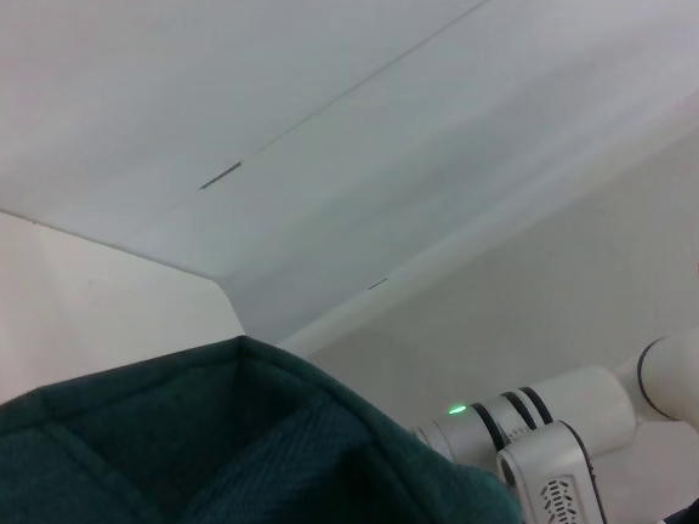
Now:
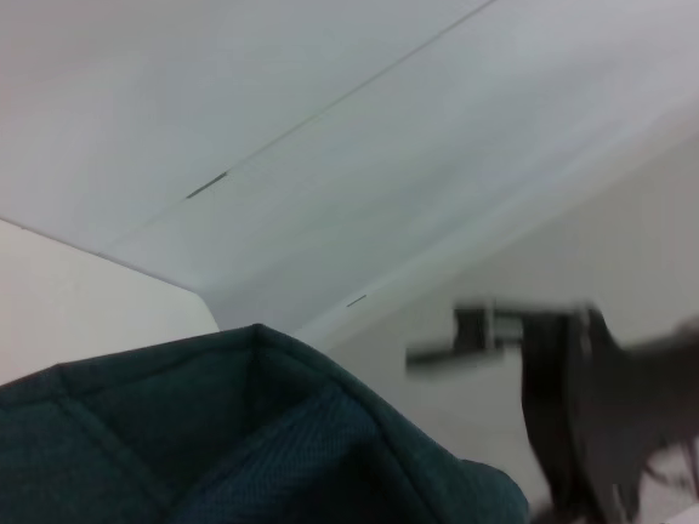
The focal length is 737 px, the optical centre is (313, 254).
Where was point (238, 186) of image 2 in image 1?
[251, 175]
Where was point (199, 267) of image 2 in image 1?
[216, 255]
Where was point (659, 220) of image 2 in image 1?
[688, 194]
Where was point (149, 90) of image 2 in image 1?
[155, 85]
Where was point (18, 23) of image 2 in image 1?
[17, 24]
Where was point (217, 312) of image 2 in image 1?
[235, 299]
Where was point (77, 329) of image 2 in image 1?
[91, 324]
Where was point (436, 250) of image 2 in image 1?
[457, 230]
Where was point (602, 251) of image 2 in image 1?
[629, 228]
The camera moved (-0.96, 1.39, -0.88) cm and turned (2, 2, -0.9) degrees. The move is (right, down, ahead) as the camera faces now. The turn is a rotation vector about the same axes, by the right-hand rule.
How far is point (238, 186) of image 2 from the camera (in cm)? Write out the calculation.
In image 1: (251, 175)
Lens distortion: small
Without the rotation = (251, 175) rotated by (-2, -2, 0.9) degrees = (226, 200)
Disparity in y = 200 - 186 = 14 px
Pixels from centre = 200 - 254 = -54 px
Depth = (focal length · move down - pixels from centre · move ahead) / disparity = (737 · 1.39 - (-54) · (-0.88)) / 14 = (1024.43 - 47.52) / 14 = 976.91 / 14 = 69.8 cm
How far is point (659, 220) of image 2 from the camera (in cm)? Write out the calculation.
In image 1: (688, 194)
Lens distortion: small
Without the rotation = (688, 194) rotated by (-2, -2, 0.9) degrees = (656, 226)
Disparity in y = 226 - 220 = 6 px, too small to triangulate
Depth by eye ≈ 145.5 cm
